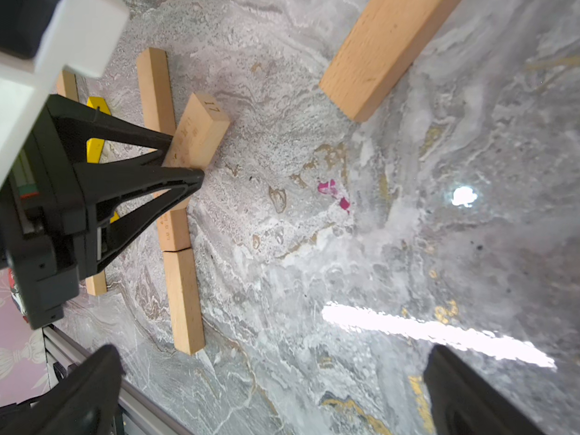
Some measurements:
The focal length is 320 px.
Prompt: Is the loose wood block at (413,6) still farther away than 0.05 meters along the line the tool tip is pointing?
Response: yes

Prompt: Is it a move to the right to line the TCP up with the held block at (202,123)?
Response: no

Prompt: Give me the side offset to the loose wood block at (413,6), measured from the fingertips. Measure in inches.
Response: right 2 inches

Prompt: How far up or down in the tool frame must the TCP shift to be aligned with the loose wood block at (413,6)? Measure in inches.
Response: up 4 inches

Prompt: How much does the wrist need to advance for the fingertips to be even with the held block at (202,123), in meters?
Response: about 0.11 meters

